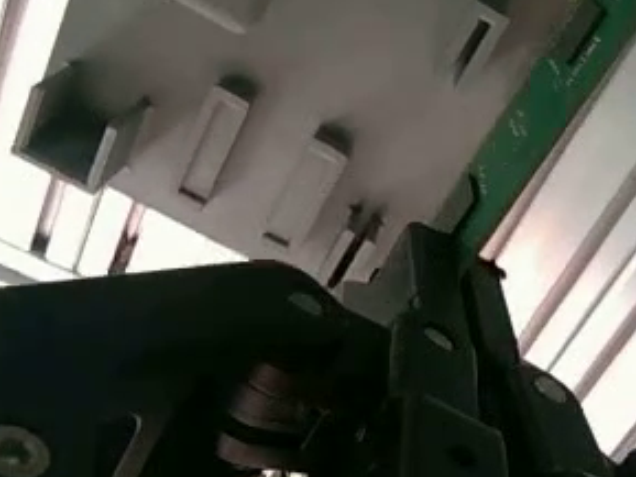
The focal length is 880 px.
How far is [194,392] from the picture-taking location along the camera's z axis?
0.345 ft

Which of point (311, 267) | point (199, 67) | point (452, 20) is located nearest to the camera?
point (452, 20)

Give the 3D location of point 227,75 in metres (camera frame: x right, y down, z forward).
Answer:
(-0.038, -0.070, 0.391)

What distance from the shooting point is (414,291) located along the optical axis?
13.5 centimetres

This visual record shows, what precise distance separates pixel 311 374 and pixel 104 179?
292 millimetres

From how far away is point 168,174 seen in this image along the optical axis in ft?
1.359

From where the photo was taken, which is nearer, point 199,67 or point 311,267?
point 199,67

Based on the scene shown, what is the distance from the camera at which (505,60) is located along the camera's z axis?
0.369 metres

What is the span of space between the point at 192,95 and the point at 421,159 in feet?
0.343

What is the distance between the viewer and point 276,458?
11.1 cm

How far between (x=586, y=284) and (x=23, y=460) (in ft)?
1.217

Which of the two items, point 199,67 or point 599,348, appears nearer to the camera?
point 199,67

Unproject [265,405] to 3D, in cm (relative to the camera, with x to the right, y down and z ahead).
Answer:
(-0.7, 2.1, 11.1)

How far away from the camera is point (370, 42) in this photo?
0.376 m

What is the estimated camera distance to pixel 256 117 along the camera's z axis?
39.7 cm

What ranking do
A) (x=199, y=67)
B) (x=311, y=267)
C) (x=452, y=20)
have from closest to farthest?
1. (x=452, y=20)
2. (x=199, y=67)
3. (x=311, y=267)

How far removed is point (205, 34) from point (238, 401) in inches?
11.68

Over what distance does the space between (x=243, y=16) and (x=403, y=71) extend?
0.484 feet

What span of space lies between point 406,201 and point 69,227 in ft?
0.555

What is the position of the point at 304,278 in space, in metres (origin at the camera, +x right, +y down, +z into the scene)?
(-0.002, 0.006, 0.124)

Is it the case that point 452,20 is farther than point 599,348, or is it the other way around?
point 599,348

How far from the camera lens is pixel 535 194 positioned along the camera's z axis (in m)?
0.398

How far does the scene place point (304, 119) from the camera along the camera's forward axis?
1.290ft
